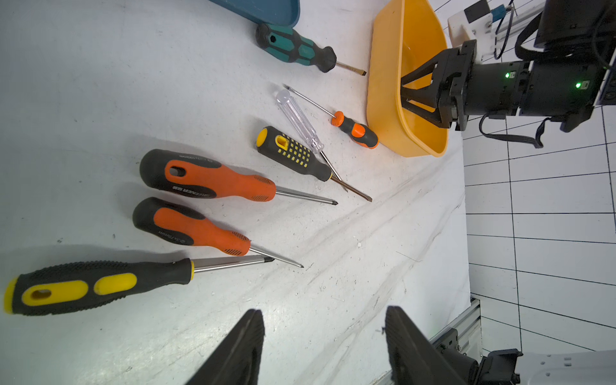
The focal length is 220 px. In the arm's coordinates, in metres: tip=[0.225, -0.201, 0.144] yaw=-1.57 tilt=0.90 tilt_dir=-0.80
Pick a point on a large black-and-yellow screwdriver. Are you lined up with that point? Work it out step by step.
Large black-and-yellow screwdriver: pixel (99, 286)
Where the gripper would land, going straight down: (220, 266)
Gap right in the picture ≈ -0.074 m
Gap up in the picture ≈ 0.004 m
Picture right, in the arm's axes = (cos(yaw), sin(yaw)) = (cos(-1.57), sin(-1.57)) = (0.001, -1.000)
Picture up, in the arm's axes = (-sin(yaw), cos(yaw)) = (1.000, 0.001)
Move = gap right × picture right + gap up × picture up = -0.074 × (0.001, -1.000) + 0.004 × (1.000, 0.001) = (0.004, 0.074) m
New position = tip + move = (0.225, -0.201) + (0.004, 0.074) = (0.229, -0.127) m
Length of the move = √(0.004² + 0.074²) = 0.074 m
Lined up (within 0.02 m)? 0.074 ≥ 0.02, so no
